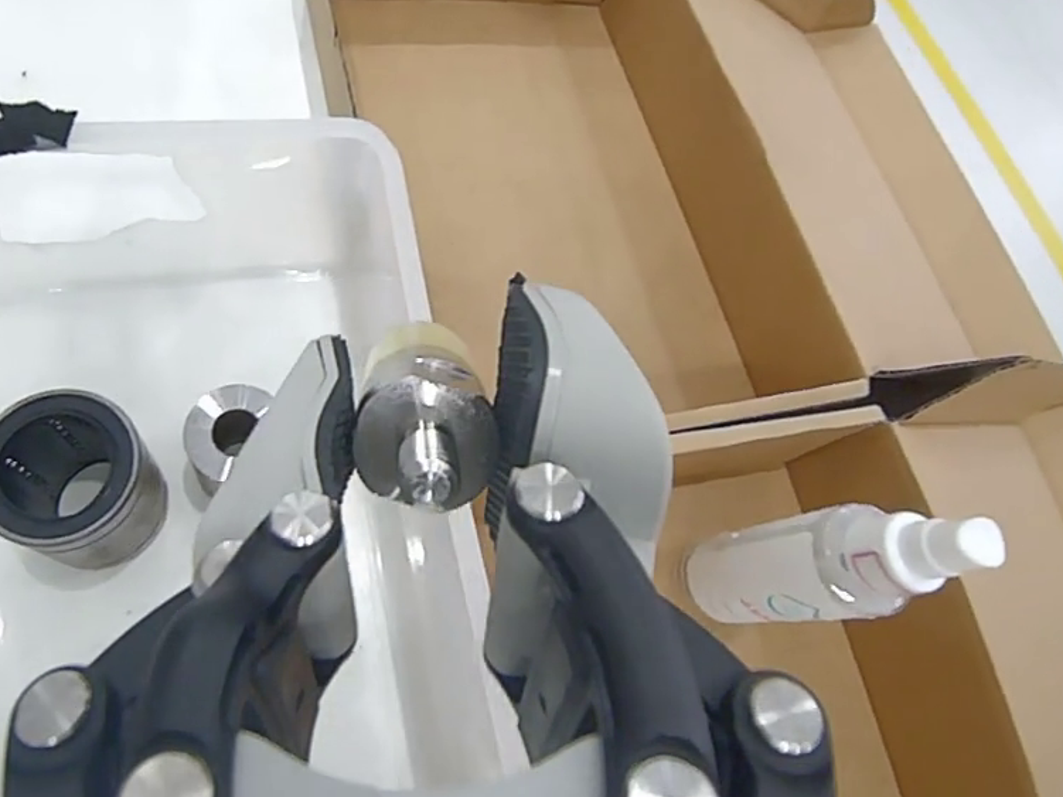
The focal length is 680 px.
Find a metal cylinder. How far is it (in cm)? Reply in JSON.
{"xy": [67, 479], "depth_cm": 27.0}
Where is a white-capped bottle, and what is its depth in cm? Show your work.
Location: (852, 557)
Edges: (841, 506), (848, 617)
Size in the image = √((848 − 841)² + (617 − 506)²) = 111 px
Actual size ≈ 4.0 cm
Depth = focal length × actual size / size in the image = 680 × 4.0 / 111 = 24.5 cm
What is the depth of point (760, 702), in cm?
7.0
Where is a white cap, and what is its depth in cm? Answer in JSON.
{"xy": [934, 547], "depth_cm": 20.5}
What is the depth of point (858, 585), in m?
0.23
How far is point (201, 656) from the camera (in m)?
0.07
